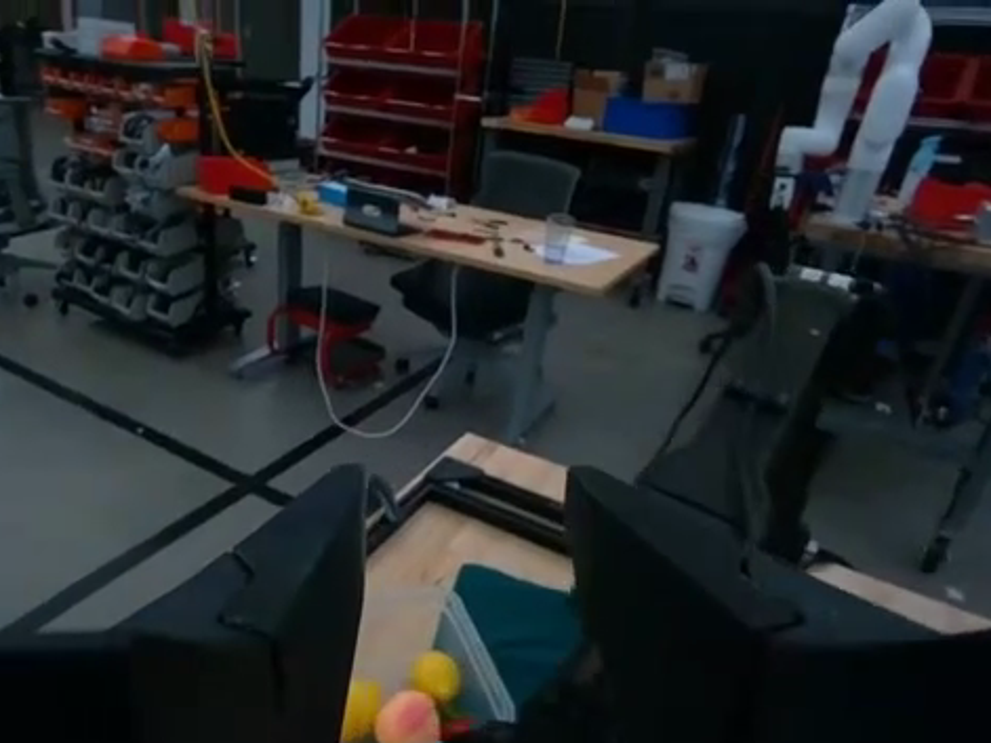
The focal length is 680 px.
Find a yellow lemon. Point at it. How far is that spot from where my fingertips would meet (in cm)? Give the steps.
Where the fingertips would meet: at (469, 505), depth ≈ 11.0 cm
Yellow lemon: at (436, 676), depth ≈ 58.8 cm
Forward = object depth − fingertip depth = 58.8 − 11.0 = 47.8 cm
Right of the fingertips ≈ 1.6 cm
Down from the fingertips ≈ 23.3 cm
Total distance = √(forward² + right² + down²) = √(47.8² + 1.6² + 23.3²) = 53.2 cm
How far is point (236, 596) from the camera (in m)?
0.065
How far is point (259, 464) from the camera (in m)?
2.691
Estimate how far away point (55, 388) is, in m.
3.102
